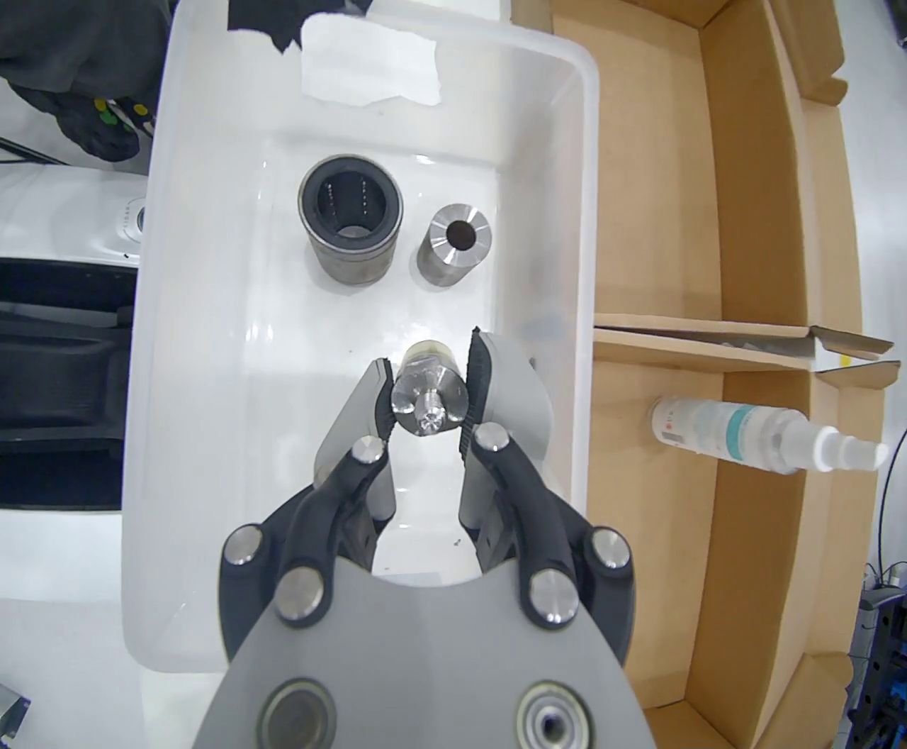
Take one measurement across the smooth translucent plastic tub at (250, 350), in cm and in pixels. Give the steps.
Real span ≈ 19.4 cm
Edges: (135, 330), (591, 348)
Apparent span = √((591 − 135)² + (348 − 330)²) = 456 px
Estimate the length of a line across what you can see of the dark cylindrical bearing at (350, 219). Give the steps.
Real span ≈ 5.0 cm
Edges: (310, 237), (402, 198)
Apparent span = √((402 − 310)² + (237 − 198)²) = 100 px
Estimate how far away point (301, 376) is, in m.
0.23
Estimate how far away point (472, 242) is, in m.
0.20
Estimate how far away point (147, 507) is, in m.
0.13
